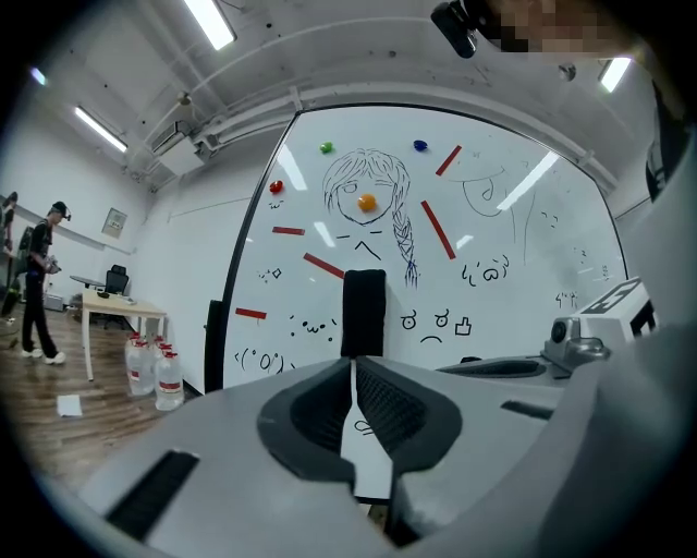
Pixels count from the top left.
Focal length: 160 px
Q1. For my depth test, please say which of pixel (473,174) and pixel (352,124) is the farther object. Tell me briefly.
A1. Pixel (352,124) sits farther back.

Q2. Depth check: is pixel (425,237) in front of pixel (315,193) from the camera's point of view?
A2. Yes

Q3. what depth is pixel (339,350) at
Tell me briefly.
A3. The camera is 21.4 cm from pixel (339,350).

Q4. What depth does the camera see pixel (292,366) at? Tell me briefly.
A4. About 21.6 cm from the camera.

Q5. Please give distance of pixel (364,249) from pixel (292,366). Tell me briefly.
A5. Best guess: 20.4 cm.

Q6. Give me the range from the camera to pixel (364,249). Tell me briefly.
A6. That's 24.0 cm.

